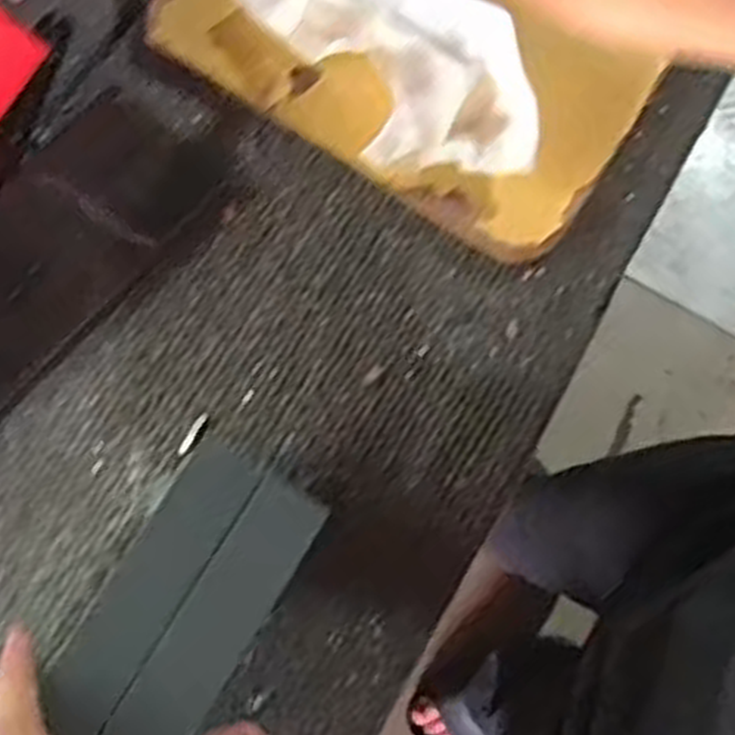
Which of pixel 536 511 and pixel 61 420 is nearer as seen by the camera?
pixel 61 420

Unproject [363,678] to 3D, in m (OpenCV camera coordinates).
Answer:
(-0.003, 0.121, 0.405)

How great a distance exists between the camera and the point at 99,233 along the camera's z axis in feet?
1.401

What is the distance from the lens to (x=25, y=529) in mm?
405

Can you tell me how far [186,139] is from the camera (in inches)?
17.15

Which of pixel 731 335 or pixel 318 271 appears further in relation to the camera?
pixel 731 335

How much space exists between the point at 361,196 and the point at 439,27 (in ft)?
0.277

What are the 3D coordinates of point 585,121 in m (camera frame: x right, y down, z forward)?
(0.095, -0.108, 0.427)

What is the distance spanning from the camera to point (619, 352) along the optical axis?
1.398 m

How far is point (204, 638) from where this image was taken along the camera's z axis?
384 millimetres

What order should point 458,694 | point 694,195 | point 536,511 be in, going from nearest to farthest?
point 536,511
point 458,694
point 694,195

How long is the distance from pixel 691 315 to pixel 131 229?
112.4cm

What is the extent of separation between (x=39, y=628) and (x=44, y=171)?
195 millimetres

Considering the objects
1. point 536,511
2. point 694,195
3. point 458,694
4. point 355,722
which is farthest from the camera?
point 694,195

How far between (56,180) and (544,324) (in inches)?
8.93

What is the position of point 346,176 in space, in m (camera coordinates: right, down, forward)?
(-0.009, -0.086, 0.434)

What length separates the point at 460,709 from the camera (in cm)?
125.9

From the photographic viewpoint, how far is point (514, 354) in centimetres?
43.1

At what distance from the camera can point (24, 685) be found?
36.3 cm

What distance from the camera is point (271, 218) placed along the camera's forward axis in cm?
43.4

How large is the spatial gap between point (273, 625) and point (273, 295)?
0.449 ft

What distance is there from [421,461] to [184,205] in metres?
0.153

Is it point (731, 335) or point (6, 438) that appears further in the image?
point (731, 335)
